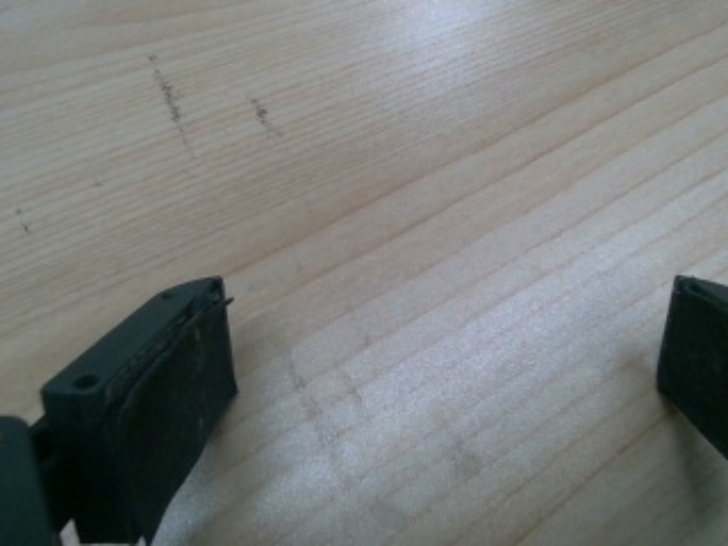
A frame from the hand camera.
> I'd like the distance from the camera to the spot at pixel (262,360). Use inches.
4.1in
> The spot at pixel (442,287) to the spot at pixel (258,196), how far (inches)?
2.0in
> What's the camera's distance to the spot at pixel (617,371) (inches)?
3.8in
> depth of the spot at pixel (726,208)
Use inches.
4.4in
